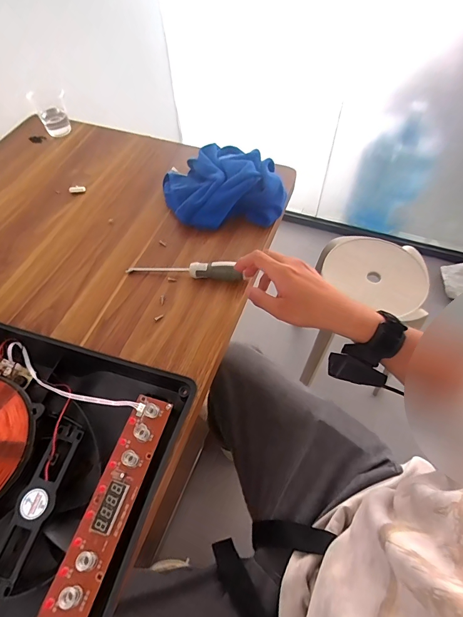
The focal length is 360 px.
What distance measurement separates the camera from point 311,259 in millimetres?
1552

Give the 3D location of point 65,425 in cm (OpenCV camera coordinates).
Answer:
(-17.4, 12.3, 37.4)

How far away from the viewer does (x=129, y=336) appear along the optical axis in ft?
1.612

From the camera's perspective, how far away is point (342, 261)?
2.993 feet

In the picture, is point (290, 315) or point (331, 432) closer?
point (290, 315)

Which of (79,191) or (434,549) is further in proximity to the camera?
(79,191)

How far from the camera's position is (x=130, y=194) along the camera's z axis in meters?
0.646

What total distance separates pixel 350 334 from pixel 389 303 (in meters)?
0.501

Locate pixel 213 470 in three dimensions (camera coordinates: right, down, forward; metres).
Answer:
(-0.056, 0.495, 1.086)

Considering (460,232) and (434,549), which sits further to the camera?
(460,232)

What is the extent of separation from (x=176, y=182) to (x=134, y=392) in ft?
1.248

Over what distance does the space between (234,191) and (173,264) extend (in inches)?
5.91

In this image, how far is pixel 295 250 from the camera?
159.5cm

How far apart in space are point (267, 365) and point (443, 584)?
1.433 feet

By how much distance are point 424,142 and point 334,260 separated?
68.7 centimetres

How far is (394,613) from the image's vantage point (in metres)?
0.271

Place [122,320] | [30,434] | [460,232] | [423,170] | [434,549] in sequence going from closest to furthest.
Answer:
1. [434,549]
2. [30,434]
3. [122,320]
4. [423,170]
5. [460,232]

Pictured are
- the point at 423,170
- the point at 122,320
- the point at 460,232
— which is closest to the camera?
the point at 122,320

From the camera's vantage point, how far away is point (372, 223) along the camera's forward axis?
1.525m

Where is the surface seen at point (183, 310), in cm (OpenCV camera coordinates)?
(-6.9, 0.3, 50.4)

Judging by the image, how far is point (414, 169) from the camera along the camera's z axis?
1.316 metres

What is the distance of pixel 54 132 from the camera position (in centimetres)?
77.4

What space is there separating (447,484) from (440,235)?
1.357 m
